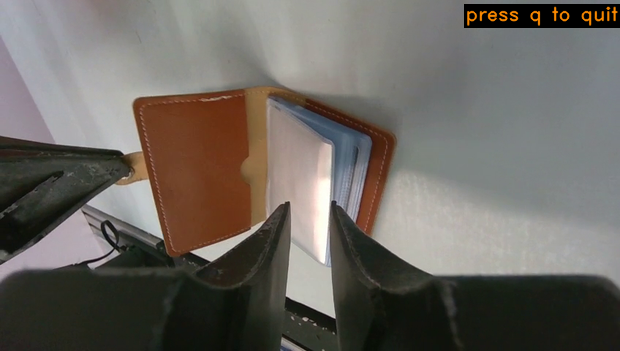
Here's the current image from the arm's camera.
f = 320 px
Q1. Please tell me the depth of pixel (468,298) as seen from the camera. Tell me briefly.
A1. Pixel (468,298) is at a depth of 31 mm.

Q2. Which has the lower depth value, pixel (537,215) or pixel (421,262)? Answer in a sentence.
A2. Out of pixel (537,215) and pixel (421,262), closest to the camera is pixel (537,215).

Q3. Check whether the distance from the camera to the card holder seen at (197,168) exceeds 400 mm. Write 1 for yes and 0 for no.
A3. 0

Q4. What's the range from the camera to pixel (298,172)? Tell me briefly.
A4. The depth at pixel (298,172) is 181 mm.

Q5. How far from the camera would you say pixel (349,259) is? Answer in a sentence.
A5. From the viewpoint of this photo, pixel (349,259) is 84 mm away.

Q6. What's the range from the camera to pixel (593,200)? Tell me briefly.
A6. Pixel (593,200) appears at a camera distance of 115 mm.

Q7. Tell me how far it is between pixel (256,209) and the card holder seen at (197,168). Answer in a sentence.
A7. Taking depth into account, pixel (256,209) and the card holder seen at (197,168) are 53 mm apart.

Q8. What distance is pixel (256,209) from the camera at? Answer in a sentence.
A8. From where the picture was taken, pixel (256,209) is about 222 mm away.

